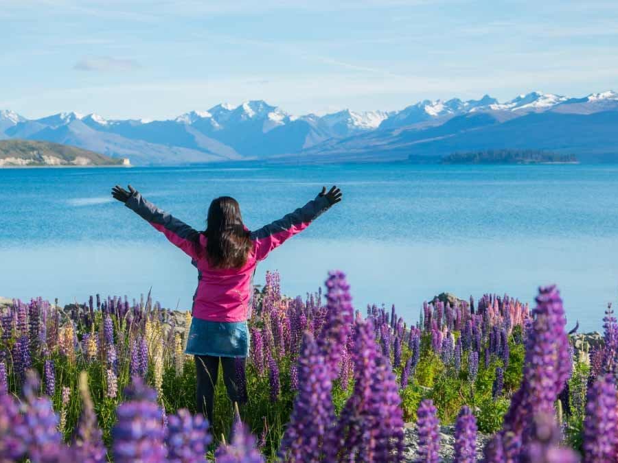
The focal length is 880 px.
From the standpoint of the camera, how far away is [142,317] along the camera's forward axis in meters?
10.8

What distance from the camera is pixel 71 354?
9.67 metres

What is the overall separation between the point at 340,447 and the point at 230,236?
183 inches

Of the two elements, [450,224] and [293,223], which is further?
[450,224]

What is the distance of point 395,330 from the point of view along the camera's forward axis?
12237 millimetres

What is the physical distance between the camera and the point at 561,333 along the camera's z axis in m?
3.43

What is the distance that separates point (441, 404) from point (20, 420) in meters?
7.66

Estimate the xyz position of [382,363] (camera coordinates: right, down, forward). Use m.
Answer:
(0.32, 0.57, 3.79)

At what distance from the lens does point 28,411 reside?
2478 millimetres

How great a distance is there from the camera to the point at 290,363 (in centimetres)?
945

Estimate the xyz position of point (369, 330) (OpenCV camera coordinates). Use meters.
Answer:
(0.26, 0.42, 3.74)

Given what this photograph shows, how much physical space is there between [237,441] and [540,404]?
54.1 inches

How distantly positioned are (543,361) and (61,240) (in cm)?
4915

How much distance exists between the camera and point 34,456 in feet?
7.75

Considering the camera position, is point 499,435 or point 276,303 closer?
point 499,435

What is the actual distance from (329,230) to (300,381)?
162 ft

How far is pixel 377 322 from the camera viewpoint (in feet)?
39.7

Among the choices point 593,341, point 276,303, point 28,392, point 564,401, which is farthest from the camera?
point 593,341

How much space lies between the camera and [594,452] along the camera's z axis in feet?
10.9

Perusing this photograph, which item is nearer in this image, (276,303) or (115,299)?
(276,303)

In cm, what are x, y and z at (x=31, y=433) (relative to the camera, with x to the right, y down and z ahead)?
(-76, 56, 241)

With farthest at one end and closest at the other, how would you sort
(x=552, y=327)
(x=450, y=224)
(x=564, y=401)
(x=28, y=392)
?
(x=450, y=224), (x=564, y=401), (x=552, y=327), (x=28, y=392)

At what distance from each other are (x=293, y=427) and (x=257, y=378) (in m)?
5.55
